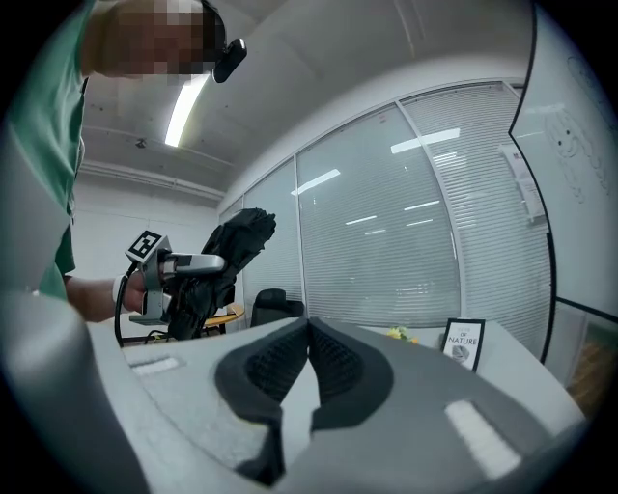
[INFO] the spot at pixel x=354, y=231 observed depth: 100.3 cm
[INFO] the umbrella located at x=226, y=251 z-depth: 23.8 cm
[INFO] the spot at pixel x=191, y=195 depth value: 255.2 cm
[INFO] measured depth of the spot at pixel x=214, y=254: 23.5 cm
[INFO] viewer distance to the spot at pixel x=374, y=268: 89.8 cm
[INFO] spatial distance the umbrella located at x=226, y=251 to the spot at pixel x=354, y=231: 90.5 cm
